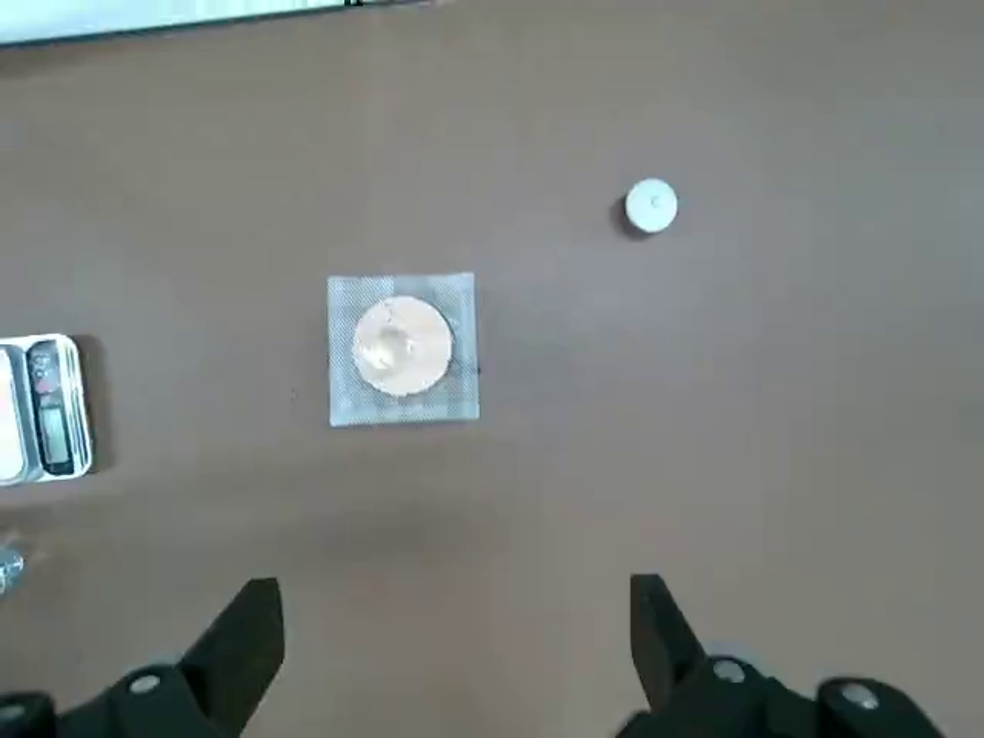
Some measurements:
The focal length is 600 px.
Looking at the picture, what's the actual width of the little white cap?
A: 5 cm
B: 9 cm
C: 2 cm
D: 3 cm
A
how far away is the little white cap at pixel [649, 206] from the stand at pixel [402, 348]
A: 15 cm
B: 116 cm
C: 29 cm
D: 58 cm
C
